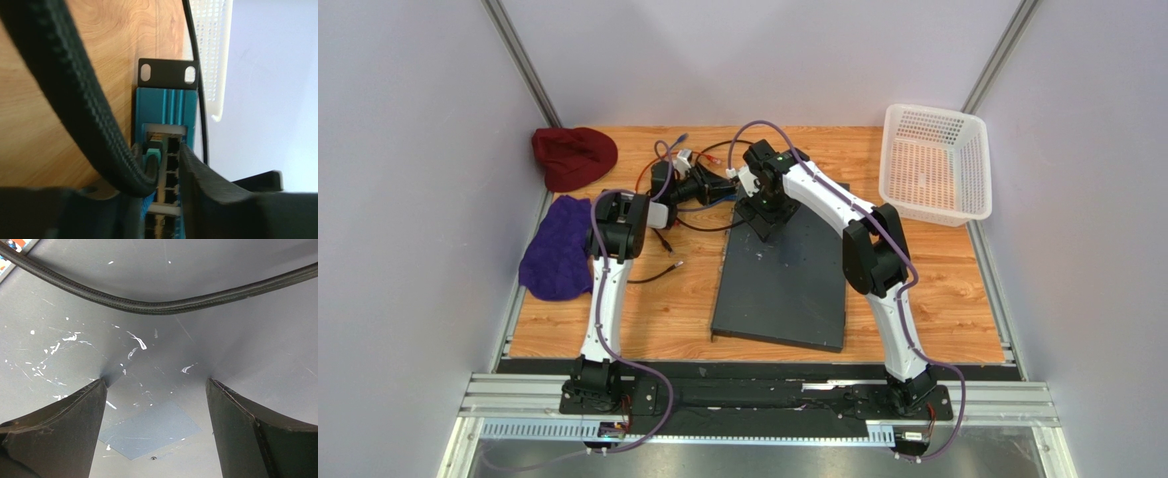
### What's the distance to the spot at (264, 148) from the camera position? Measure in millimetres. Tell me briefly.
Approximately 750 mm.

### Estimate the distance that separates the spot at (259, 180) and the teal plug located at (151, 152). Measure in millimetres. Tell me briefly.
About 178 mm, straight-line.

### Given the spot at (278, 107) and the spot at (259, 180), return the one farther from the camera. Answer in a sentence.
I think the spot at (278, 107).

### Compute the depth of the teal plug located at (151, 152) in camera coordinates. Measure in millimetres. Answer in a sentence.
It's 127 mm away.

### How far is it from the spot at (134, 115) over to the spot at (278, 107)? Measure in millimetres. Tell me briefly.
Estimated: 703 mm.

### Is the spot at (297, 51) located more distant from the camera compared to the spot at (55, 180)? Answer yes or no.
yes

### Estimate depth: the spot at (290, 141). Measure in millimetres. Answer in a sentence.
That's 725 mm.

